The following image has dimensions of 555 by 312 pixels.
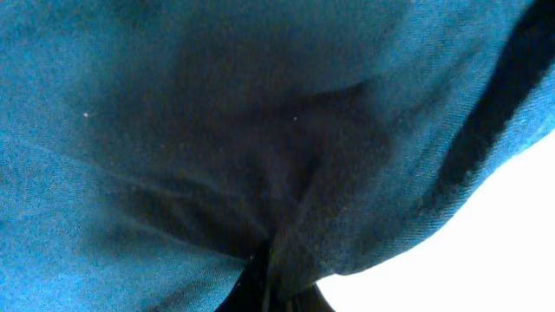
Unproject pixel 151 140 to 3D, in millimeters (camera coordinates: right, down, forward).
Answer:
(-40, -5, 88)

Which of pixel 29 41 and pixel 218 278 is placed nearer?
pixel 29 41

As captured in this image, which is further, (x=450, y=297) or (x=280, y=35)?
(x=450, y=297)

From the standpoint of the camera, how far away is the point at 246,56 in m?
0.081

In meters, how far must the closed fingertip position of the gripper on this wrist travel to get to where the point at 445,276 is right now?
0.067

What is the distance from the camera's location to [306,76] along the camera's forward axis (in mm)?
85

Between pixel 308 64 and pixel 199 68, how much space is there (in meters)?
0.032

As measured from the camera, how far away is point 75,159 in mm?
88

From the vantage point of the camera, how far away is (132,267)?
0.340 ft

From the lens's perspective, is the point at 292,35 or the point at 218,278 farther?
the point at 218,278

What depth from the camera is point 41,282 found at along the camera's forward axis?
101 millimetres

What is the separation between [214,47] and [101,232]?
75 mm

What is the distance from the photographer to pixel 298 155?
0.307 feet

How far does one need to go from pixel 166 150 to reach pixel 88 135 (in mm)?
24

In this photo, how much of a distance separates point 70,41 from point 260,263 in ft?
0.255

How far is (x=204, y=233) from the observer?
0.321ft

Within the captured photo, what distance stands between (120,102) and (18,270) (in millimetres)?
73

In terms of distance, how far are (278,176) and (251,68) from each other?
1.38 inches

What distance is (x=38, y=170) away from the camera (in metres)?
0.087

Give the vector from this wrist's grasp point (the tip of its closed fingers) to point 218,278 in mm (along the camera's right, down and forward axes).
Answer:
(-21, 10, 6)

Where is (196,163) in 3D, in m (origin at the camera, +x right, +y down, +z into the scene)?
(-0.027, 0.002, 0.091)

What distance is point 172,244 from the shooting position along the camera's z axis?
0.100 metres

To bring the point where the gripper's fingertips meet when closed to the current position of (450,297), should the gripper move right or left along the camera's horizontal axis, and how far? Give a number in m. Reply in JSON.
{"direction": "right", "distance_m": 0.069}

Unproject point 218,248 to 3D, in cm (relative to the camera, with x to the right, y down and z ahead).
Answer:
(-2.1, 3.2, 9.9)
